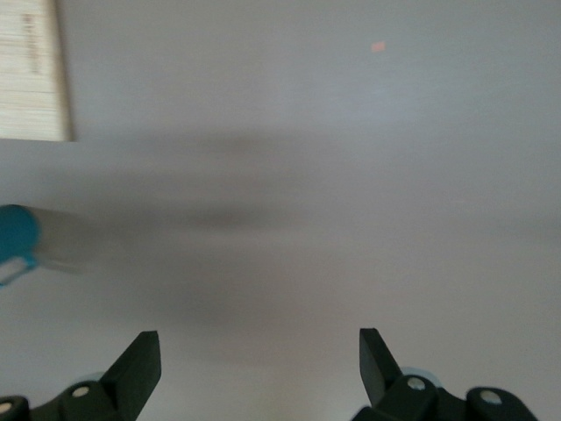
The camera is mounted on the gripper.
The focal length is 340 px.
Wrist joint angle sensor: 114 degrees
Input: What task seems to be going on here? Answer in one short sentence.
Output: The gripper is open and empty above a table, perhaps about to reach for something, but the exact task isn't clear.
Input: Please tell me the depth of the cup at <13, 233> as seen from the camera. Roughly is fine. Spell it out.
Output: forty-seven centimetres
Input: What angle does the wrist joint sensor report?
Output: 114 degrees
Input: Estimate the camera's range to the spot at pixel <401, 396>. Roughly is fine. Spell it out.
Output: ten centimetres
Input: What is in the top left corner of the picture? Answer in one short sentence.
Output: It is a flat, pale wooden object that looks like a board.
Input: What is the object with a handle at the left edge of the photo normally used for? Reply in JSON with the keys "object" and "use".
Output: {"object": "mug", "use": "holding drinks"}
